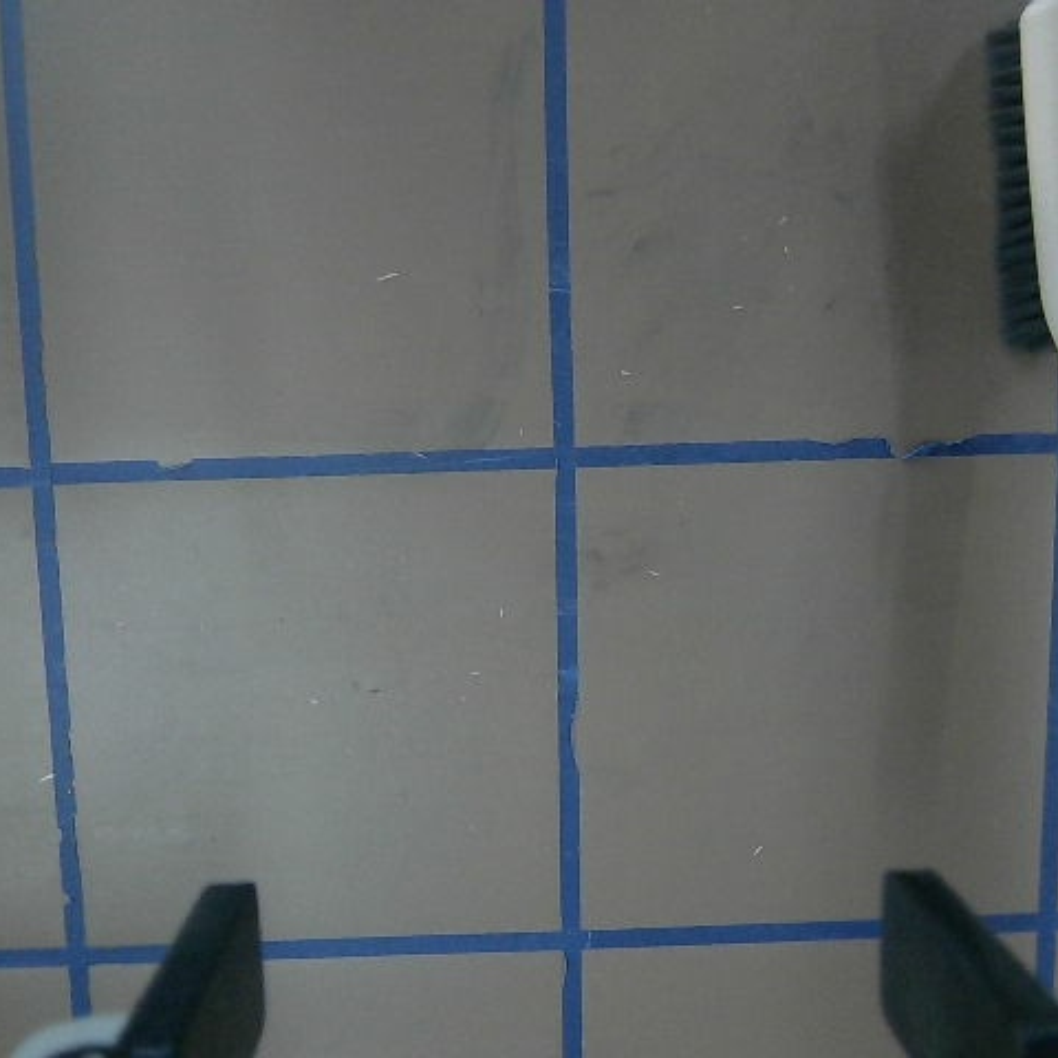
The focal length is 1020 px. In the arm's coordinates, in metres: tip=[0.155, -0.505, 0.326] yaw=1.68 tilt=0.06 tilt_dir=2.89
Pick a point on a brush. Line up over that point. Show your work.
Brush: pixel (1052, 65)
Where the gripper would land: (505, 620)
Offset right in the picture ~ 0.224 m
Offset up in the picture ~ 0.228 m
Picture right, in the arm's axes = (cos(yaw), sin(yaw)) = (cos(1.68), sin(1.68)) = (-0.109, 0.994)
Picture up, in the arm's axes = (-sin(yaw), cos(yaw)) = (-0.994, -0.109)
Move = offset right * picture right + offset up * picture up = 0.224 * (-0.109, 0.994) + 0.228 * (-0.994, -0.109) = (-0.251, 0.198) m
Goal = tip + move = (0.155, -0.505) + (-0.251, 0.198) = (-0.096, -0.307) m
Distance to move = sqrt((-0.251)**2 + 0.198**2) = 0.320 m
Lined up already (within 0.02 m)? 0.320 >= 0.02, so no
